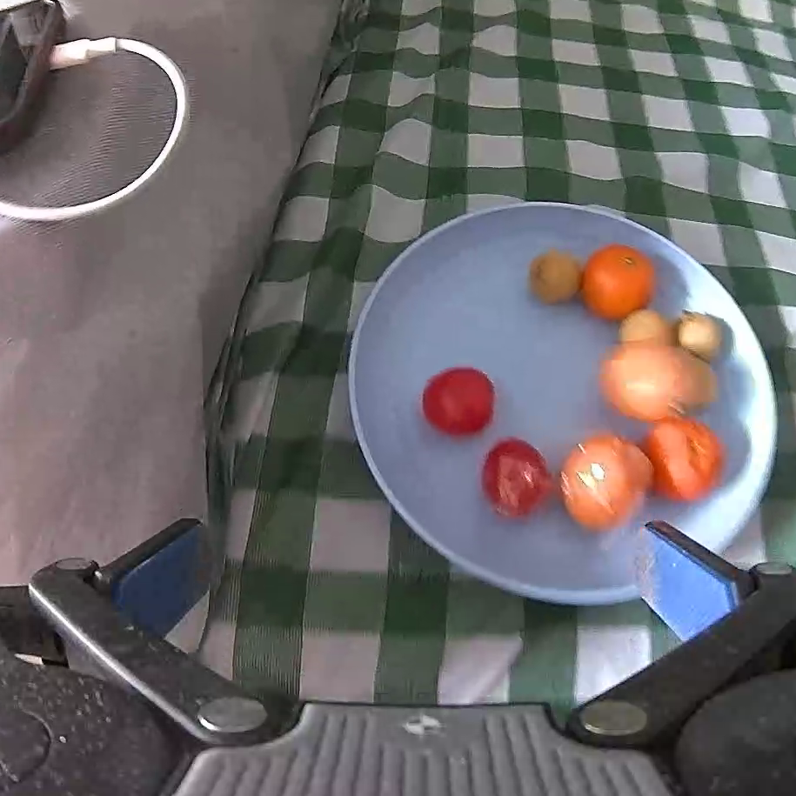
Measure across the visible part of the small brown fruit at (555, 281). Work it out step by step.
Physical size ≈ 2.7 cm
Endpoints: (555, 250), (555, 304)
Size in pixels = 304 - 250 = 54 px
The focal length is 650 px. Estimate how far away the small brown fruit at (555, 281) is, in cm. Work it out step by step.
Depth = focal length * physical size / size in pixels = 650 * 2.7 / 54 = 32.5 cm
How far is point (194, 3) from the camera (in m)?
0.234
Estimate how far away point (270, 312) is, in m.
0.308
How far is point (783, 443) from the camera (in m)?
0.289
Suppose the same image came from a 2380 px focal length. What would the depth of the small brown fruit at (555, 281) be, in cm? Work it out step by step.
Depth = focal length * physical size / size in pixels = 2380 * 2.7 / 54 = 119.0 cm
